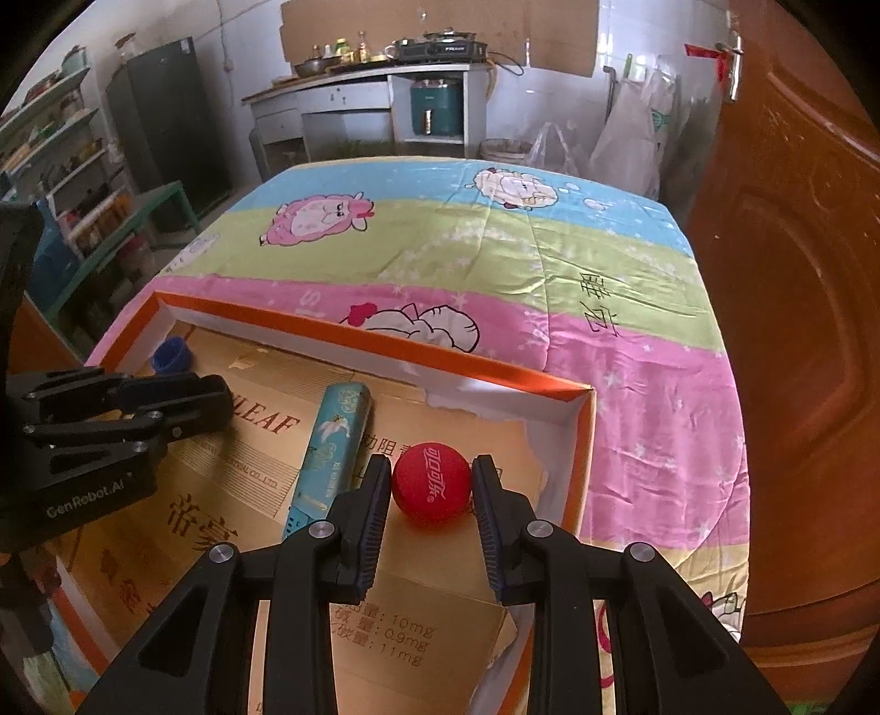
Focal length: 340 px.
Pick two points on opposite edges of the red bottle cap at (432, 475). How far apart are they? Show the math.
Real span ≈ 3.2 cm
Edges: (432, 441), (432, 527)
Span in the image = 527 - 441 = 86 px
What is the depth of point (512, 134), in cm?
141.5
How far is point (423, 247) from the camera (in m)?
0.24
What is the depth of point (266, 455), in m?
0.15
